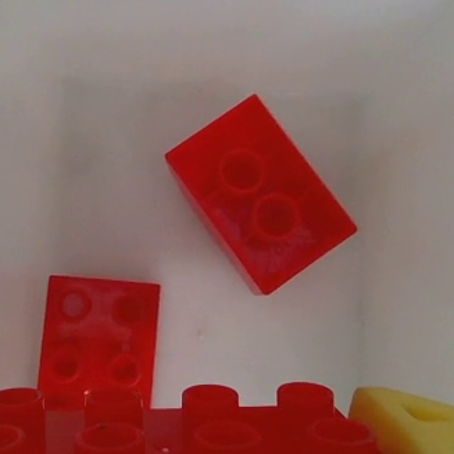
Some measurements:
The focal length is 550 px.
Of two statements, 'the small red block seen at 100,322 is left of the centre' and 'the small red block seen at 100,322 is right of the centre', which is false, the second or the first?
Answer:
The second.
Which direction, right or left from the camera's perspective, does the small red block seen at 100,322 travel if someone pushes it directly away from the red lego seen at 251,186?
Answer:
Left.
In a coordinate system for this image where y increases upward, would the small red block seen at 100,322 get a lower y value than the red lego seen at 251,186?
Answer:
Yes.
